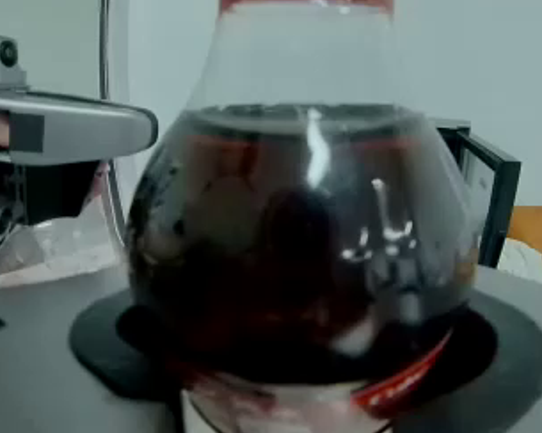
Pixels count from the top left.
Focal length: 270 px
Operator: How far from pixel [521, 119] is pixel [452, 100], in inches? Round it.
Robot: Taking depth into account, pixel [452, 100] and pixel [521, 119] are 13in apart.
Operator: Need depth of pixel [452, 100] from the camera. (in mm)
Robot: Pixel [452, 100] has a depth from the camera of 958mm.
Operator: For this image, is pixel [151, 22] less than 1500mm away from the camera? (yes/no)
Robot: yes
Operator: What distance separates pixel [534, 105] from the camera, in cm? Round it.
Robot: The estimated depth of pixel [534, 105] from the camera is 72cm.
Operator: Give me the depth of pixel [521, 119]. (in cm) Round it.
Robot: In this image, the depth of pixel [521, 119] is roughly 78cm.
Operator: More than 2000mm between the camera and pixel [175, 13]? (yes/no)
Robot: no
